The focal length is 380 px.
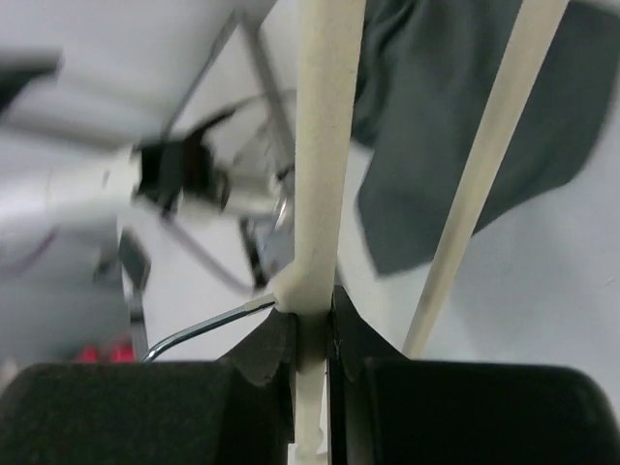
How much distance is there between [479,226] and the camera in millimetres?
295

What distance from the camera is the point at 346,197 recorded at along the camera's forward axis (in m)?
0.409

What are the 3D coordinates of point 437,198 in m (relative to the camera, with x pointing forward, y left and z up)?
(0.288, -0.093, 0.028)

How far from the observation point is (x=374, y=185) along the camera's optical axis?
12.96 inches

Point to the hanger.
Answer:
(324, 144)

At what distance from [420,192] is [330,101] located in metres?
0.237

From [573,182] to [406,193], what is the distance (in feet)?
0.377

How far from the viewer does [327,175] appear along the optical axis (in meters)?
0.086

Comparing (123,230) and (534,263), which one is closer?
(534,263)

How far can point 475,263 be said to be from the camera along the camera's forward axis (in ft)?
0.992

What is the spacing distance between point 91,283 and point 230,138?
0.975 meters

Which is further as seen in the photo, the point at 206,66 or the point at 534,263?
the point at 206,66

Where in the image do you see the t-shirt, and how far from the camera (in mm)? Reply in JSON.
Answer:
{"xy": [455, 126], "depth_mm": 277}

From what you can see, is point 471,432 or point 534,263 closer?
point 471,432

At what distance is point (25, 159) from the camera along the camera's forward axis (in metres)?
0.807

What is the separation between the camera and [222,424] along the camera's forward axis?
0.106 feet

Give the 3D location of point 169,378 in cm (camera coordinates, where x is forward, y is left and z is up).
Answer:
(3.3, 1.3, -1.3)

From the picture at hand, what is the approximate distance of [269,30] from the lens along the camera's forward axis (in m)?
0.534

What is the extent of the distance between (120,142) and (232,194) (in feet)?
1.791
